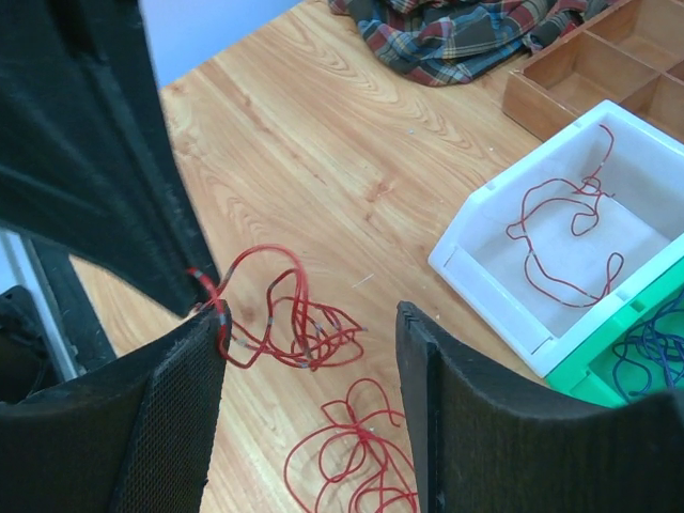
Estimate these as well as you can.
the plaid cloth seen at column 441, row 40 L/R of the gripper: right
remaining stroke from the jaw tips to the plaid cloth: 0.416m
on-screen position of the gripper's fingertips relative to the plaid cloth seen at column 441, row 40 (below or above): below
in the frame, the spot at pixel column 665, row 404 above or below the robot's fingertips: below
